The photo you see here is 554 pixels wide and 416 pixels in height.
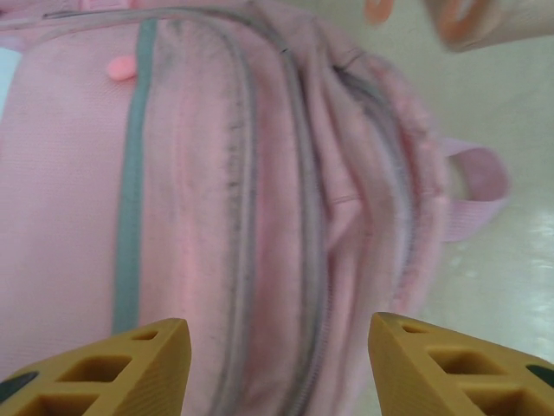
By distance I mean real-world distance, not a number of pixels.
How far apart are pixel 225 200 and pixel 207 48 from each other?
8.1 cm

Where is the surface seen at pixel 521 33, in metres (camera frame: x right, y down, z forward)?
(0.164, -0.115, 0.222)

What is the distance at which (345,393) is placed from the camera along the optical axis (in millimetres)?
137

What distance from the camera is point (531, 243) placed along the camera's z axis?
0.620 ft

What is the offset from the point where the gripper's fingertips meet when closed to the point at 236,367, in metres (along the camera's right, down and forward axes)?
(-0.016, 0.027, 0.038)

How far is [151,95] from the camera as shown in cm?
16.3

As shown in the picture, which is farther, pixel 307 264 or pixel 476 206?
pixel 476 206

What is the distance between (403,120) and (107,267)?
14.5cm

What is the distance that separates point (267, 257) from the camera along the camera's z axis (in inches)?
5.69

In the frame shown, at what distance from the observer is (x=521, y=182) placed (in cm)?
19.9

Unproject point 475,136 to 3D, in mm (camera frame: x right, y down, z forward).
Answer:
(126, -45, 210)

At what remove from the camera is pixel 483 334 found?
183 millimetres

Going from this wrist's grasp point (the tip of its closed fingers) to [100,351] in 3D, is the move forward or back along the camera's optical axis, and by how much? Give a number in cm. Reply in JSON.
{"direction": "back", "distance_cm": 2.1}

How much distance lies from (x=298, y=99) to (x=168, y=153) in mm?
67

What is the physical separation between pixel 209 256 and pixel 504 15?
25.2 centimetres

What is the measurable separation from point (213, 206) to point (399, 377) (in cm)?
9.5

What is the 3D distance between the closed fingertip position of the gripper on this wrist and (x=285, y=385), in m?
0.057

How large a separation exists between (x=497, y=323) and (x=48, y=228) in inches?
9.15

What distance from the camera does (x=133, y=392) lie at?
6.0cm

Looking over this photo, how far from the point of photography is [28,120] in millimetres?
171

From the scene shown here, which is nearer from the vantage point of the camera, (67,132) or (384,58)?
(67,132)

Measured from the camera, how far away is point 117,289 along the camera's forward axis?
5.63 inches

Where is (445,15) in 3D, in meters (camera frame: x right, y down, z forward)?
(0.120, -0.135, 0.236)

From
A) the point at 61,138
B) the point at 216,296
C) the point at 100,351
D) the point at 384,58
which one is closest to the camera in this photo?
the point at 100,351

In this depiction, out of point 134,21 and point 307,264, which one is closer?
point 307,264

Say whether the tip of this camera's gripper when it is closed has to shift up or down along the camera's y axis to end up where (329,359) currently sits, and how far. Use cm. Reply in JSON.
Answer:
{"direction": "down", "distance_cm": 2.7}

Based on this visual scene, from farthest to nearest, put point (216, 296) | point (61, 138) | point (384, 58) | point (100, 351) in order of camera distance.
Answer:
point (384, 58) → point (61, 138) → point (216, 296) → point (100, 351)
